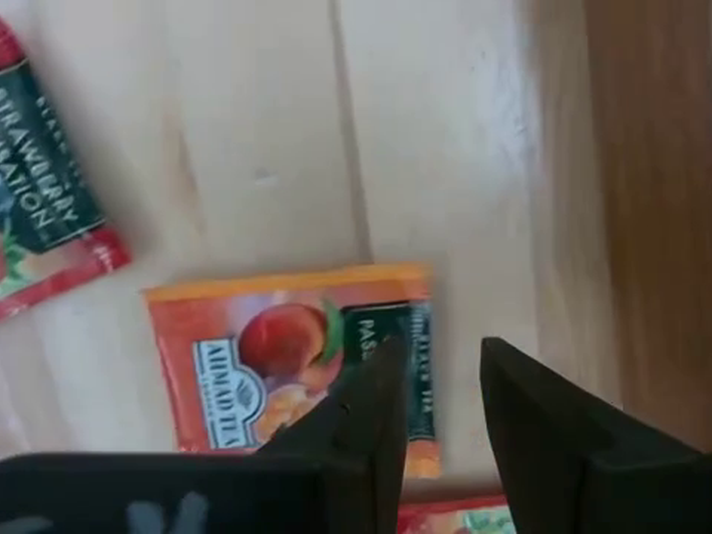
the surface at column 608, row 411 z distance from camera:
7 cm.
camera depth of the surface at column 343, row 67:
12 cm.
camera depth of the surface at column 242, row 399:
14 cm.
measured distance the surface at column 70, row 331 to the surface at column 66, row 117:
6 cm.
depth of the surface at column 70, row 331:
14 cm.
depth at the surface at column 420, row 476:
14 cm.
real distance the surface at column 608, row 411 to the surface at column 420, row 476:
9 cm.
